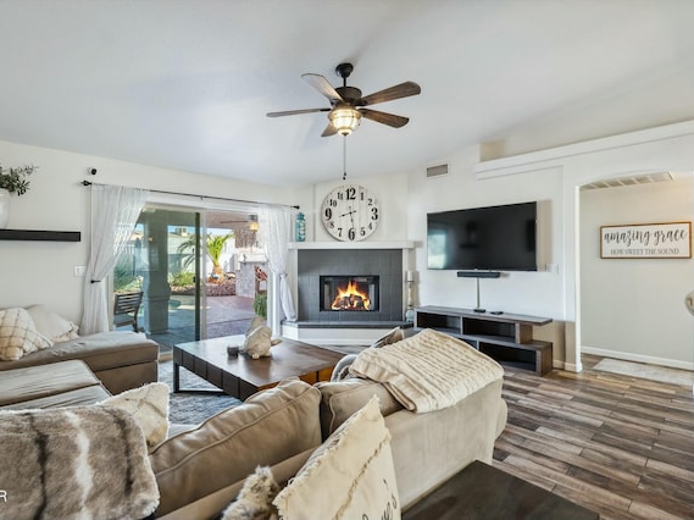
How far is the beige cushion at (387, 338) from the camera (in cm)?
183.1
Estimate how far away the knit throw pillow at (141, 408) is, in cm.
101.8
